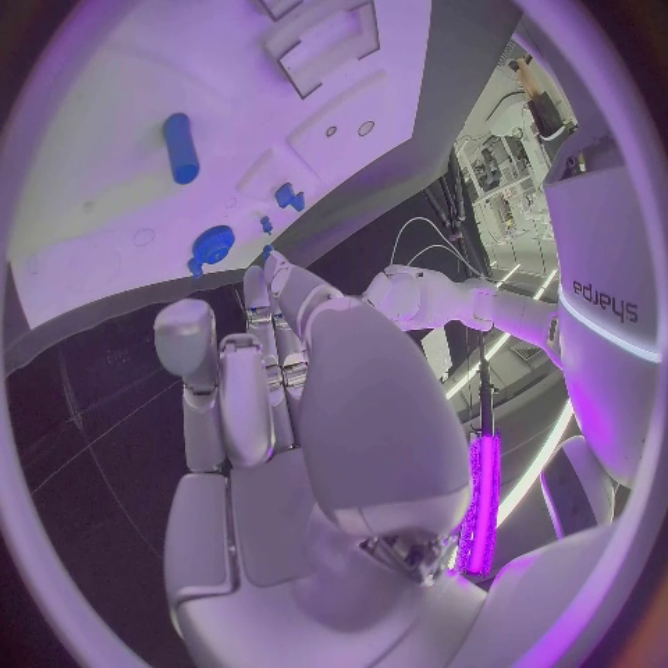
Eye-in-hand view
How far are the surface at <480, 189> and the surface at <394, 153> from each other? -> approx. 135.5 in
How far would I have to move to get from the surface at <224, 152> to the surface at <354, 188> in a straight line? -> approx. 11.1 in
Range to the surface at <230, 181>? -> approx. 6.1 in
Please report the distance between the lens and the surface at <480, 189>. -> approx. 83.4 in
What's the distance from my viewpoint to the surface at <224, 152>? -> approx. 4.7 in
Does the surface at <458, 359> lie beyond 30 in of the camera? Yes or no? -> yes
